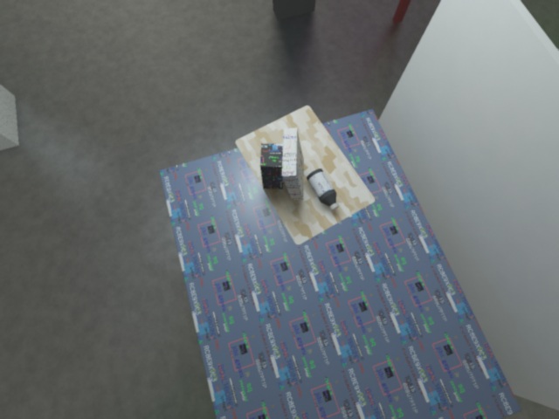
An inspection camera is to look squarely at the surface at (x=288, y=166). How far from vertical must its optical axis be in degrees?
10

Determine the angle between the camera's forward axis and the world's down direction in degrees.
18

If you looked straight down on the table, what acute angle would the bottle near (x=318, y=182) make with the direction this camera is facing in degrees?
27

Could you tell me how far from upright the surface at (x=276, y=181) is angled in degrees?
0

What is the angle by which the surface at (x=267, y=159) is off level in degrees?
0

